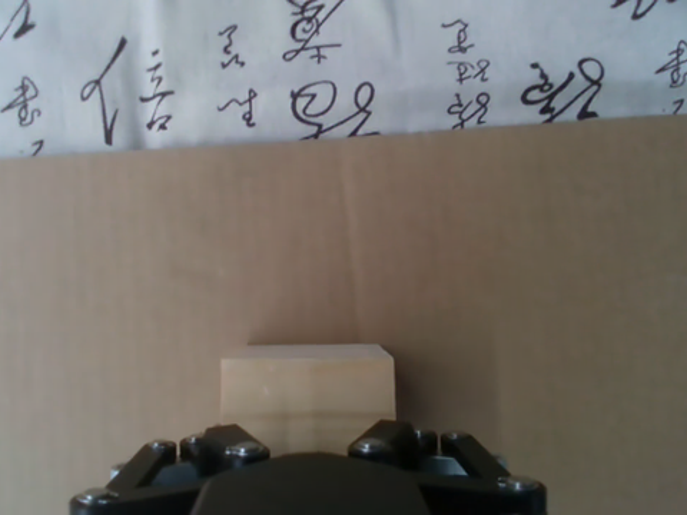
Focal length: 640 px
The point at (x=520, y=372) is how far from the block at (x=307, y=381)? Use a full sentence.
The direct distance between the block at (x=307, y=381) and the point at (x=520, y=372) works out to 13.7 cm.
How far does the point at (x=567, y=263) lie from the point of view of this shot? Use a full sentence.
The point at (x=567, y=263) is at a depth of 30.0 cm.
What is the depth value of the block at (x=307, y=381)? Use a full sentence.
The block at (x=307, y=381) lies at roughly 19.1 cm from the camera.
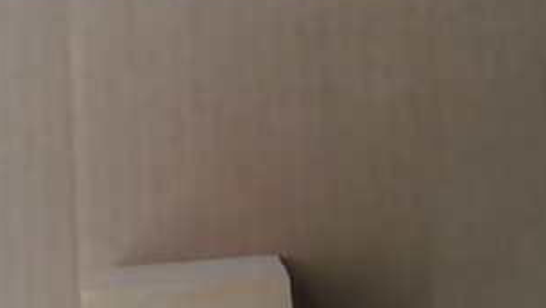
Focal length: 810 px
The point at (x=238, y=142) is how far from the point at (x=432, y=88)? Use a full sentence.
The direct distance between the point at (x=432, y=88) and the point at (x=238, y=142) works out to 7.2 cm.
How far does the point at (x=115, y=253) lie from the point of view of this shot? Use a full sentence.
The point at (x=115, y=253) is at a depth of 28.7 cm.
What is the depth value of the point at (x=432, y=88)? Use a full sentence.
The point at (x=432, y=88) lies at roughly 29.5 cm from the camera.
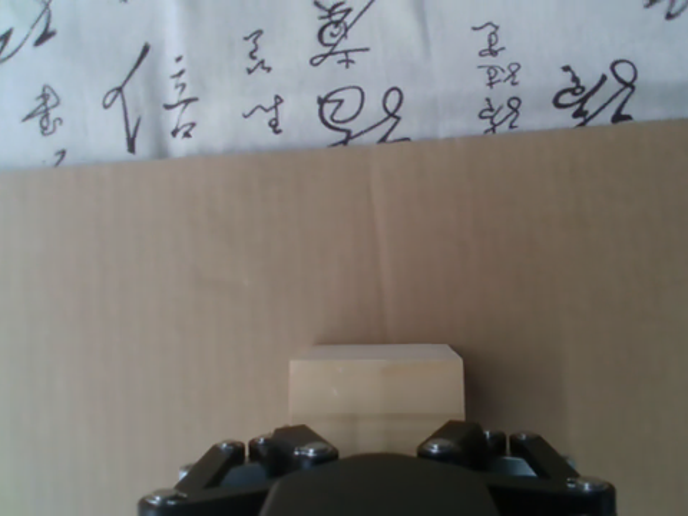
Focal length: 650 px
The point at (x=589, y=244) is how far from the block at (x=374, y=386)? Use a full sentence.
The direct distance between the block at (x=374, y=386) and the point at (x=589, y=244) works out to 14.6 cm.
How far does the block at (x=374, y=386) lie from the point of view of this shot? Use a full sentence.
The block at (x=374, y=386) is at a depth of 19.0 cm.
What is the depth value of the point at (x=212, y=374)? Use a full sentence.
The point at (x=212, y=374) lies at roughly 28.4 cm from the camera.
